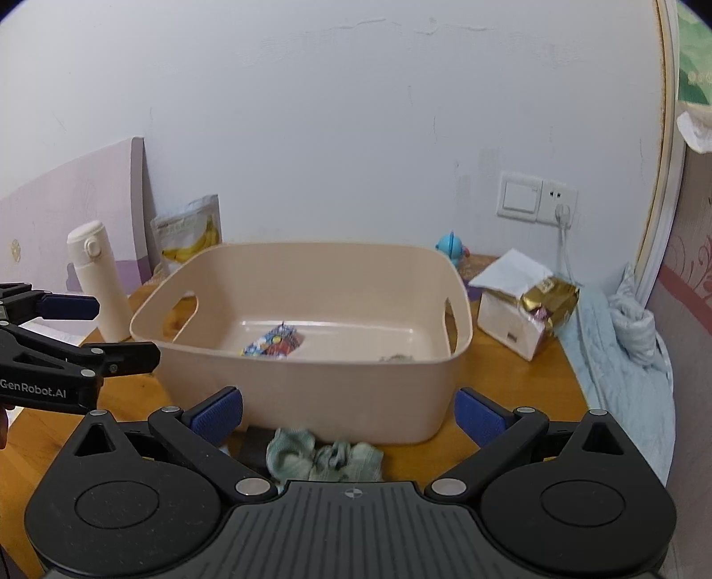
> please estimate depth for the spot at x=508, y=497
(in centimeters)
5.1 cm
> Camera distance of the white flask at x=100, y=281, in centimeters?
35.9 cm
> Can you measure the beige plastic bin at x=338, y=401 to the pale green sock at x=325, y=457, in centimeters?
5.6 cm
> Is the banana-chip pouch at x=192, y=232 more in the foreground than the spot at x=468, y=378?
No
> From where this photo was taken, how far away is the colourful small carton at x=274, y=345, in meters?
0.373 m
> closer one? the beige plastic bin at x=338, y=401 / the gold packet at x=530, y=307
The beige plastic bin
